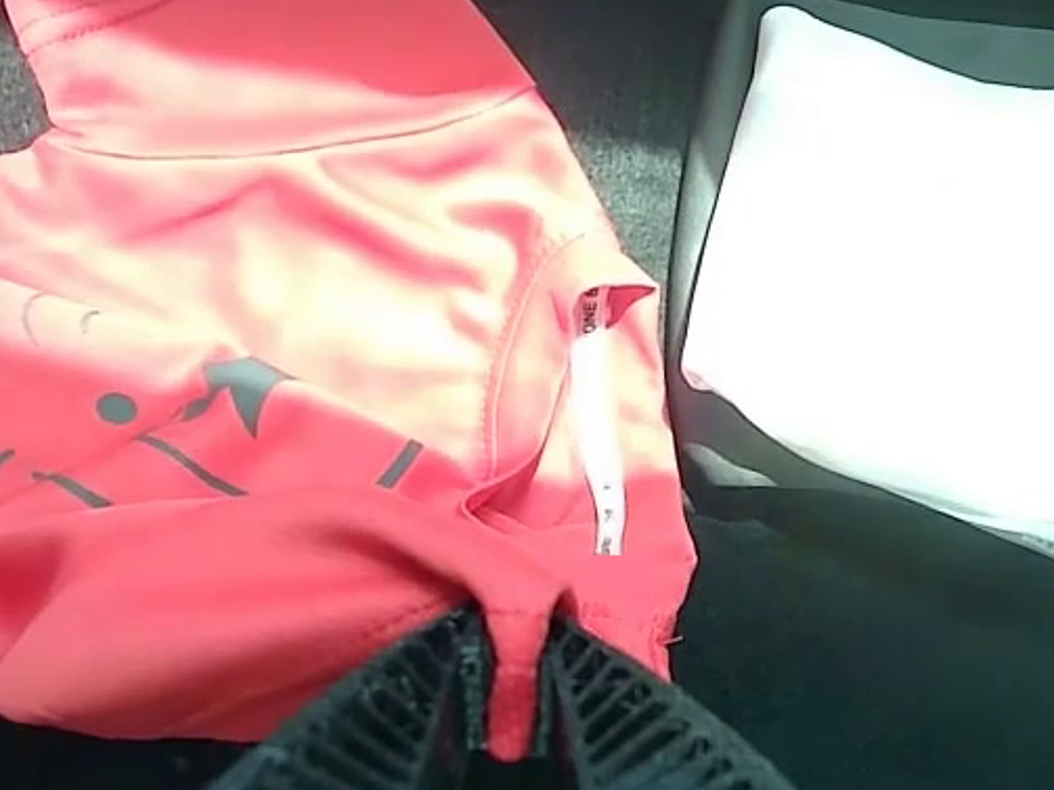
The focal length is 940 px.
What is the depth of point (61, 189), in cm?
23.4
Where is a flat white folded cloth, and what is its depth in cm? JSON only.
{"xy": [971, 300], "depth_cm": 27.9}
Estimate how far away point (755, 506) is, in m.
0.294
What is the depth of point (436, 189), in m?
0.245
